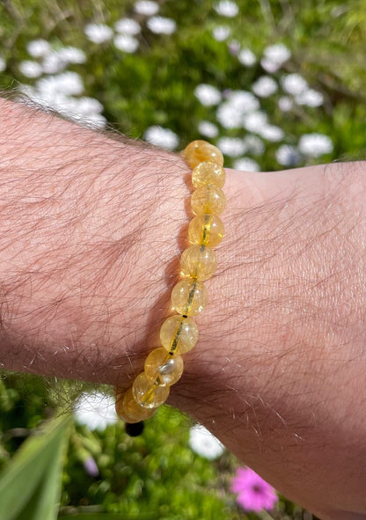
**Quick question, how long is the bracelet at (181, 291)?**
roughly 6.3 cm

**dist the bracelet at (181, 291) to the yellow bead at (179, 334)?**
roughly 0.9 cm

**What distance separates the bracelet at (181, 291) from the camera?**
roughly 18.6 cm

